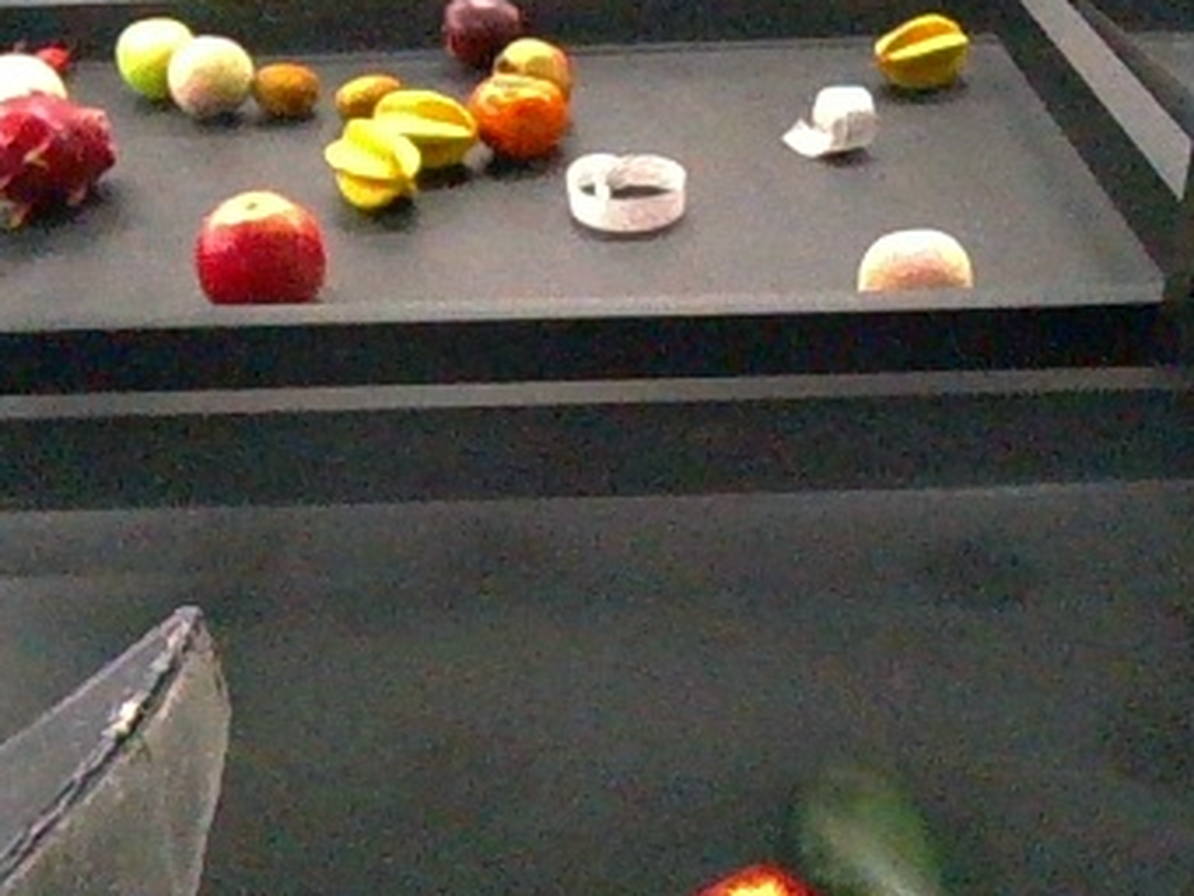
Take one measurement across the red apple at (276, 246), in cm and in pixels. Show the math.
Actual size ≈ 9.0 cm
Edge pixels: (197, 246), (323, 246)
Size in pixels = 323 - 197 = 126 px
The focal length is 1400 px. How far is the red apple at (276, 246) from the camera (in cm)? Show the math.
Distance from the camera = focal length * actual size / size in pixels = 1400 * 9.0 / 126 = 100.0 cm
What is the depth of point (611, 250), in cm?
111.6
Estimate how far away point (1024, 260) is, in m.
1.082
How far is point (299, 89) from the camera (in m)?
1.362
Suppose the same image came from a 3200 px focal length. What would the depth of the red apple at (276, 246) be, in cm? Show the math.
Distance from the camera = focal length * actual size / size in pixels = 3200 * 9.0 / 126 = 228.6 cm
